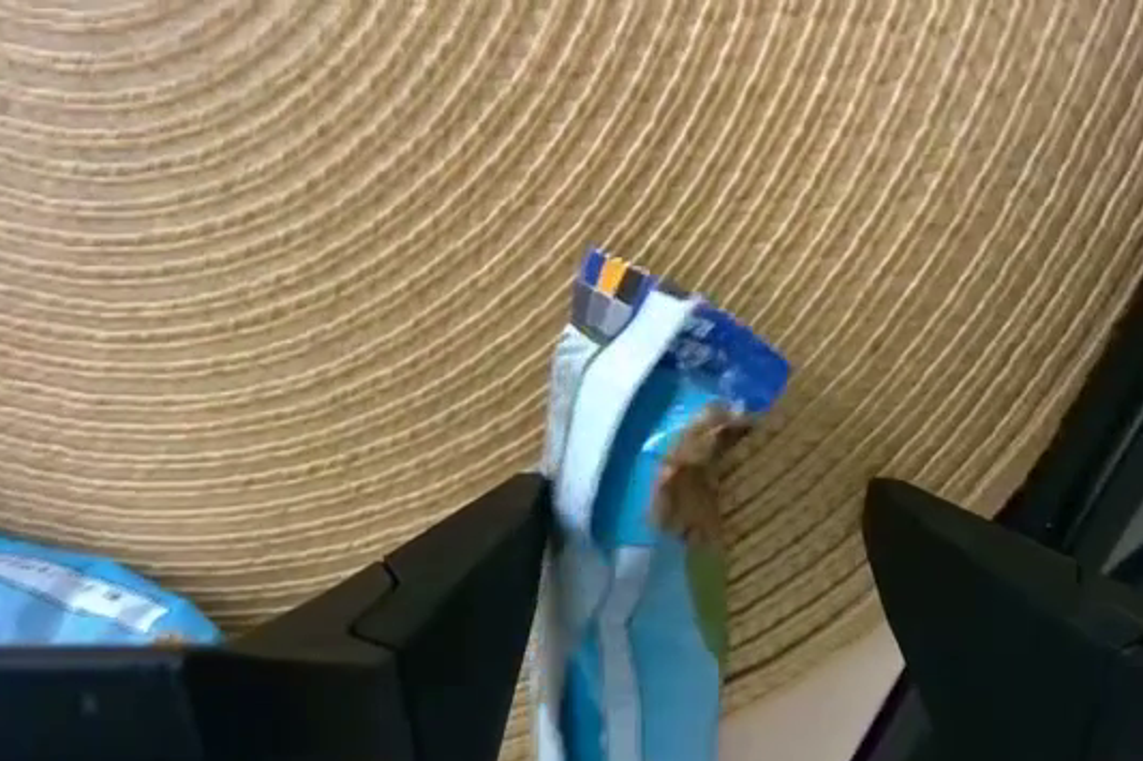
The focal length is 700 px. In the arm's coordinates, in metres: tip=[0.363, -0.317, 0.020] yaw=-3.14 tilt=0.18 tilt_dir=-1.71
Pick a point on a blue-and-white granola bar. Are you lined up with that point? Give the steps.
Blue-and-white granola bar: pixel (646, 459)
Spot straight below the gripper: (719, 513)
Error right in the image ≈ -0.012 m
Error up in the image ≈ 0.012 m
Image right, in the arm's axes = (cos(yaw), sin(yaw)) = (cos(-3.14), sin(-3.14)) = (-1.000, -0.002)
Image up, in the arm's axes = (-sin(yaw), cos(yaw)) = (0.002, -1.000)
Move = error right · image right + error up · image up = -0.012 · (-1.000, -0.002) + 0.012 · (0.002, -1.000) = (0.012, -0.012) m
New position = tip + move = (0.363, -0.317) + (0.012, -0.012) = (0.375, -0.329) m
Distance to move = √(0.012² + (-0.012)²) = 0.017 m
Lined up (within 0.02 m)? 0.017 < 0.02, so yes
